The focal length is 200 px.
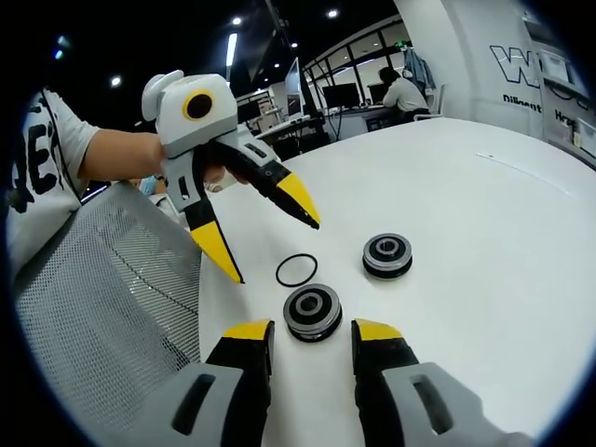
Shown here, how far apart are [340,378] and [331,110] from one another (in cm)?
267.6

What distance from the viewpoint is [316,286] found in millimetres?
144

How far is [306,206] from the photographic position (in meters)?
0.155

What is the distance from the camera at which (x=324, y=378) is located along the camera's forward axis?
9.7 cm

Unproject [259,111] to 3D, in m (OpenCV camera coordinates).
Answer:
(-0.794, -2.008, 2.861)

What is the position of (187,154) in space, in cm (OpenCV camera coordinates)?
(-10.7, -6.8, 14.6)

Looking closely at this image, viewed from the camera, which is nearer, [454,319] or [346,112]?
[454,319]

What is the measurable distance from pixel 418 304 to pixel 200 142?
0.224m

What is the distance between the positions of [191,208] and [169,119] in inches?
3.00

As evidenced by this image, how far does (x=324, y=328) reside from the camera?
0.382ft

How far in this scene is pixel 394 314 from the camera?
120 millimetres

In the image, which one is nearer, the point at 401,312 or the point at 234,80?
the point at 401,312

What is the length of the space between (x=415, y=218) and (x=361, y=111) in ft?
6.639

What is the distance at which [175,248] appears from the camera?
24.9 cm

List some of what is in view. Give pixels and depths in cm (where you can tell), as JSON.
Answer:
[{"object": "close wheel", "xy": [313, 311], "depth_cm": 12.3}, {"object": "loose black rubber ring", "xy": [295, 269]}]

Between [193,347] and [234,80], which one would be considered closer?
[193,347]

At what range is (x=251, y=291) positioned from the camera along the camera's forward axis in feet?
0.595

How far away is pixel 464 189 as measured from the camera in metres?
0.210
